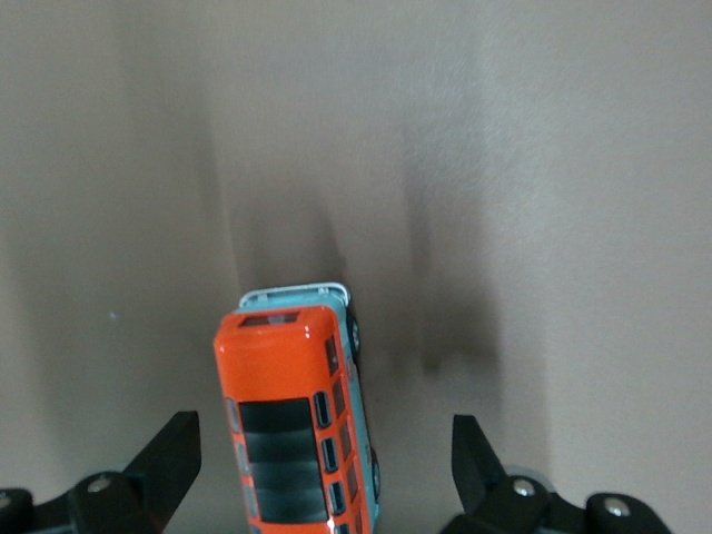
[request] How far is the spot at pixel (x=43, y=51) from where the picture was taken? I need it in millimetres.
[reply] About 194 mm.
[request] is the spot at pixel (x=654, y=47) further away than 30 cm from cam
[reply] No.
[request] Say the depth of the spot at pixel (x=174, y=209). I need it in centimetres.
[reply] About 20.0 cm.
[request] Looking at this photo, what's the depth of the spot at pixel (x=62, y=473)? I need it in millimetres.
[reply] About 235 mm.
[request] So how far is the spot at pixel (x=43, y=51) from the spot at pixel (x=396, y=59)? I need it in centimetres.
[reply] About 16.0 cm.
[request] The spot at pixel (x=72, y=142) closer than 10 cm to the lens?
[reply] No.
